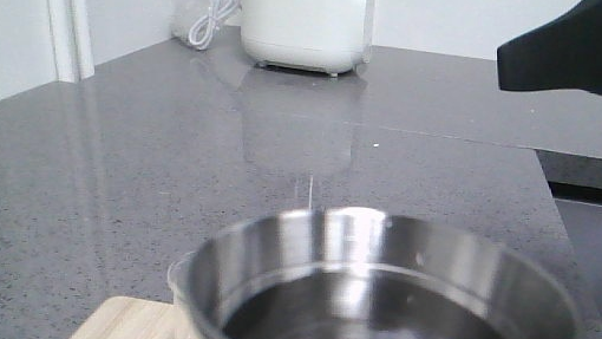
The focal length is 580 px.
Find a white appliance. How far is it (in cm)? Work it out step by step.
Location: (301, 28)
Edge pixels: (241, 31), (371, 31)
Span in the image = 371 - 241 = 130 px
Actual span ~ 20.8 cm
Distance from the camera = focal length * actual span / span in the image = 580 * 20.8 / 130 = 92.8 cm
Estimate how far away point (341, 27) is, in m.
0.895
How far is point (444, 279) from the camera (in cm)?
10.4
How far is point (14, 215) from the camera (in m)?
0.444
